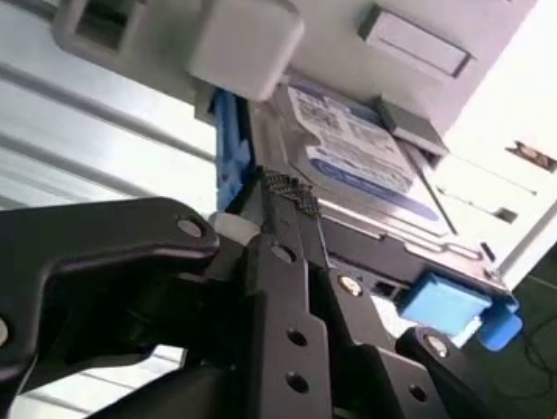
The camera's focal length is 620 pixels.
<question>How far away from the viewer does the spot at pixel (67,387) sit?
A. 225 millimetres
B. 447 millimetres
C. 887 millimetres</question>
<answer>B</answer>
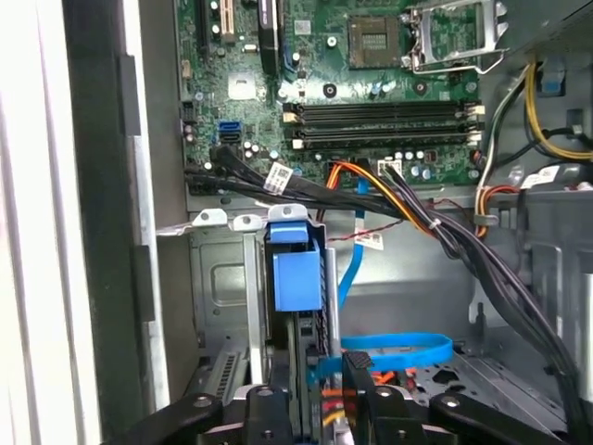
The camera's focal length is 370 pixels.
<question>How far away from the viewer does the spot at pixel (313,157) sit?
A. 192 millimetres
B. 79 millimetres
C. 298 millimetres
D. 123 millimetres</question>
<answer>C</answer>
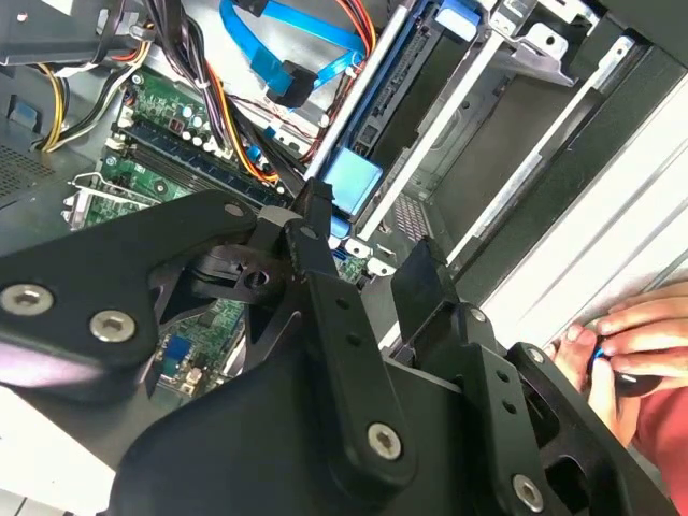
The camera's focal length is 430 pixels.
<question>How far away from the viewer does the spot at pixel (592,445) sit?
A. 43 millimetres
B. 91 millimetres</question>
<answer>B</answer>
